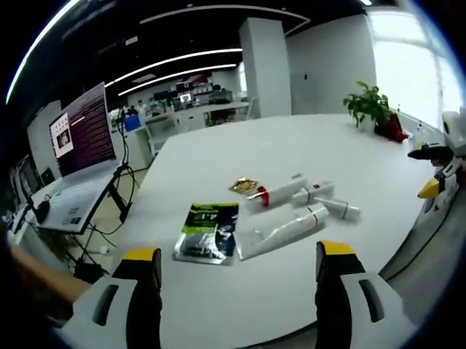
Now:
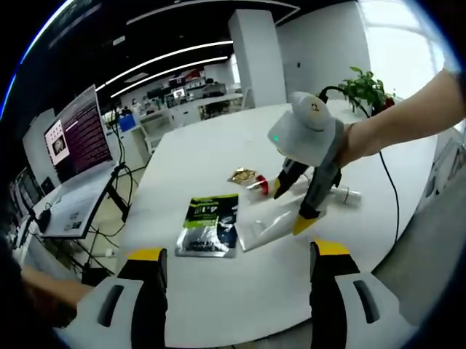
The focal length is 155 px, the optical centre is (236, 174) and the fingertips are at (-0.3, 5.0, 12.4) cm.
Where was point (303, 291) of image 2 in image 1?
[301, 299]
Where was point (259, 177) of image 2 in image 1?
[260, 188]
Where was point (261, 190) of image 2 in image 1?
[261, 201]
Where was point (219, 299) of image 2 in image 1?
[215, 305]
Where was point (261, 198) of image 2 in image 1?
[260, 209]
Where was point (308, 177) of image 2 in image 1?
[308, 191]
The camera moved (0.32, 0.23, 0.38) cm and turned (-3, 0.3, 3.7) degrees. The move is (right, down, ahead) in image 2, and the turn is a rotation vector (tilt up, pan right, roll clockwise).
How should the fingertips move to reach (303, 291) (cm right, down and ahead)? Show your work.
In image 1: (301, 299)
Lens distortion: too large to triangulate
Estimated depth ~ 16.1 cm
Right of the camera ~ 9.7 cm
Down from the camera ~ 16.9 cm
Offset = (right, down, depth) - fingertips = (9.7, 16.9, 16.1) - (-0.3, 5.0, 12.4) = (10.0, 11.9, 3.7) cm
Would closing now pinch that exact spot? no
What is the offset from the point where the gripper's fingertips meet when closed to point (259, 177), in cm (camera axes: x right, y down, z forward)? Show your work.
In image 1: (260, 188)
Lens distortion: small
Corrected for the turn = (260, 188) rotated by (3, -0.3, -3.7) degrees = (260, 178)
Parallax in x = 260 - 259 = 1 px, too small to triangulate
Estimated depth ~ 34.0 cm
Right of the camera ~ 5.1 cm
Down from the camera ~ 0.5 cm
Offset = (right, down, depth) - fingertips = (5.1, 0.5, 34.0) - (-0.3, 5.0, 12.4) = (5.4, -4.5, 21.6) cm
Would closing now pinch that exact spot? no
